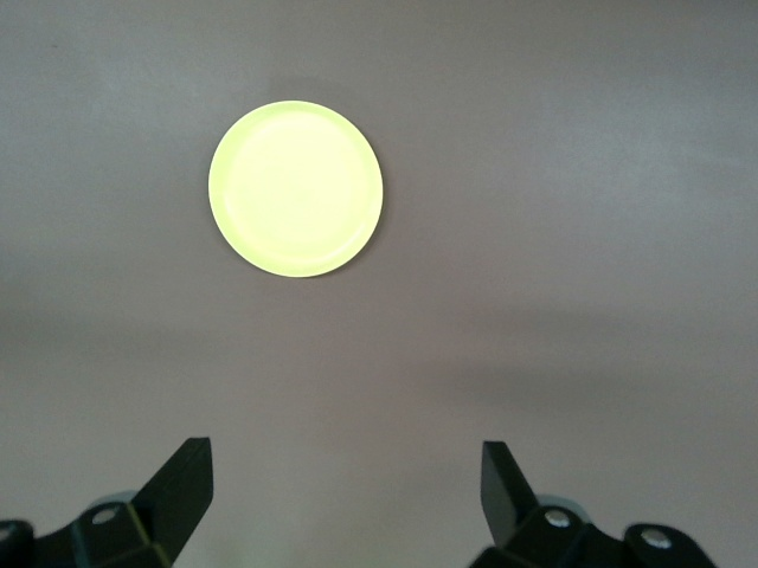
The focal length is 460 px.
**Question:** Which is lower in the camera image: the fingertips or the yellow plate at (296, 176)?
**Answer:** the fingertips

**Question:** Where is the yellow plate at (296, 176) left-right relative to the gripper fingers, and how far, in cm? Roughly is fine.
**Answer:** left 8 centimetres

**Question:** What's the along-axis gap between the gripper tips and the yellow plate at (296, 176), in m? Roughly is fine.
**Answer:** 0.35 metres

